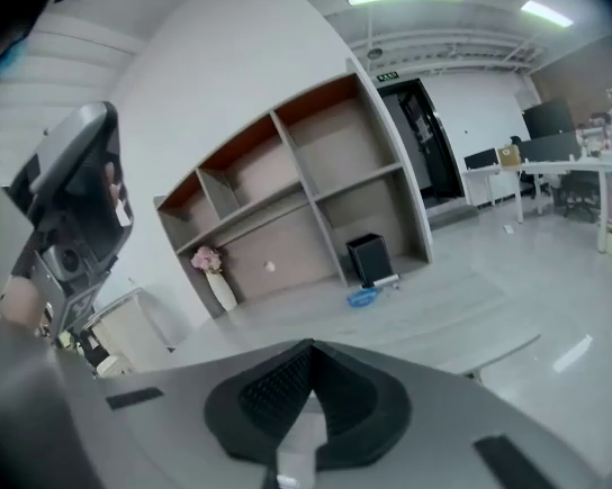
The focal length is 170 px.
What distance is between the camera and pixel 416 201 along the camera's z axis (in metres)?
0.378

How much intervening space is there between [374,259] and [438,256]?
0.675ft

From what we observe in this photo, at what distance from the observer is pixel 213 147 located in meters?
0.630

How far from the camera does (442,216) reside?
2461 mm

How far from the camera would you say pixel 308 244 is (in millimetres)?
623

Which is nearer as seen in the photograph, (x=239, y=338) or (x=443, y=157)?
(x=239, y=338)

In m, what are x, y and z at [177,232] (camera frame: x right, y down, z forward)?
(-0.573, -0.064, 0.667)

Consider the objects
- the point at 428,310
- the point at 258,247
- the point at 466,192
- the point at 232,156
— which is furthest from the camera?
the point at 466,192

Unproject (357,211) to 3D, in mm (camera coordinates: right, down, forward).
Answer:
(169, -111, 548)

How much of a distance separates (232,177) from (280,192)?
0.279m

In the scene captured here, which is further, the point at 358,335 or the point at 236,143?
the point at 236,143

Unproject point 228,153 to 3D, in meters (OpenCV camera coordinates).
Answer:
(-0.262, -0.312, 0.526)

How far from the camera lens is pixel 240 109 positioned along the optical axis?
0.561m

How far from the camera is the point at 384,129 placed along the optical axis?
37.1 centimetres

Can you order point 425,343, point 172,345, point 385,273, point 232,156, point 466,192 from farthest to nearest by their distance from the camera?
point 466,192, point 172,345, point 232,156, point 385,273, point 425,343

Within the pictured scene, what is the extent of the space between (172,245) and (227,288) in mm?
307

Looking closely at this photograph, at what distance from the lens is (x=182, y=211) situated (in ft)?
2.364

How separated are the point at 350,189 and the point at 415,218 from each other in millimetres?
203

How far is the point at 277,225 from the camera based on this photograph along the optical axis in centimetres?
62.9

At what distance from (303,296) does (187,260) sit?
1.759 feet

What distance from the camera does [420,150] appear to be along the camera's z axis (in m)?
2.968

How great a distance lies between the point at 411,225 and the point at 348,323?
0.356 meters

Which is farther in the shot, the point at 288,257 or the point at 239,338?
the point at 288,257
